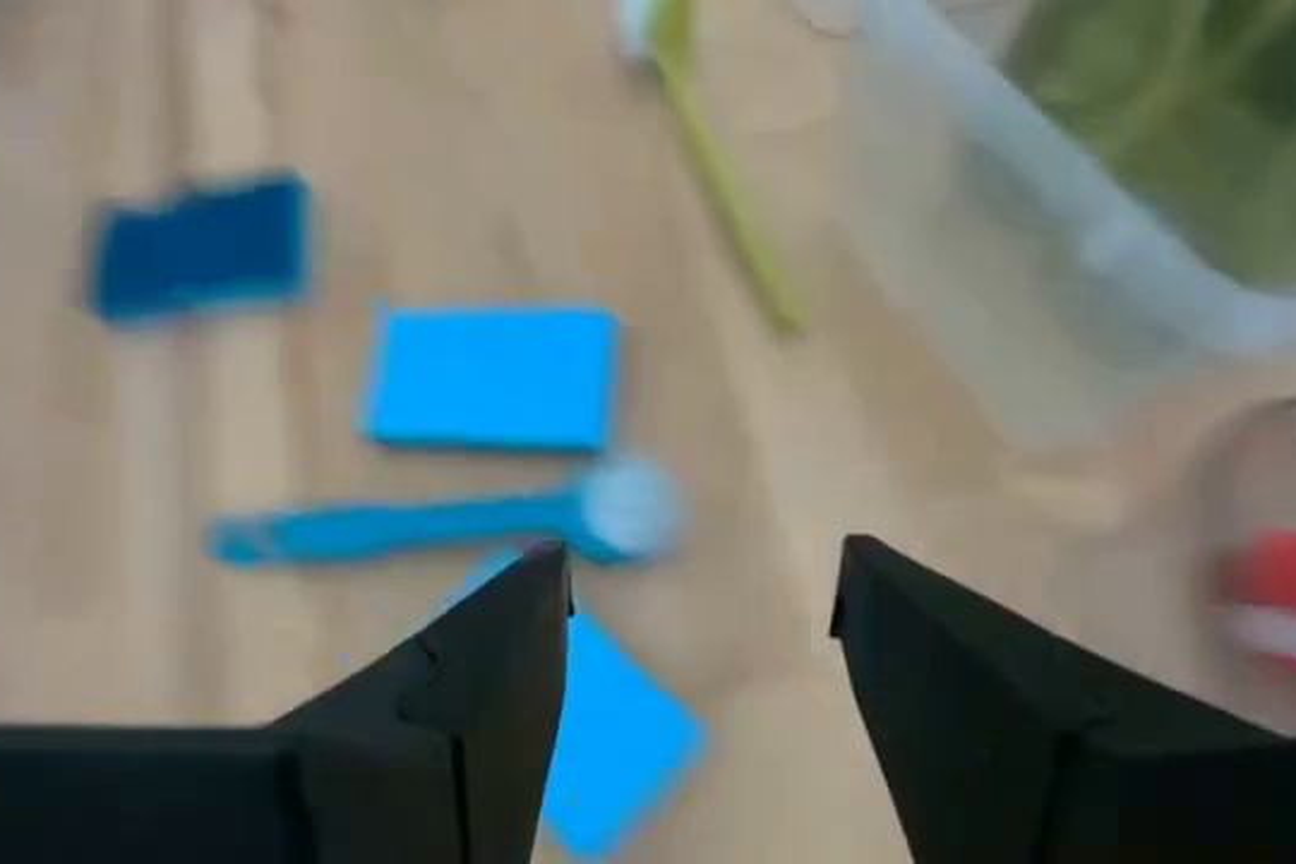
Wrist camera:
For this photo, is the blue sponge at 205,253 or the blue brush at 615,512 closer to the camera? blue brush
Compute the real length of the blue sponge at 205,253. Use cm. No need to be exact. 11
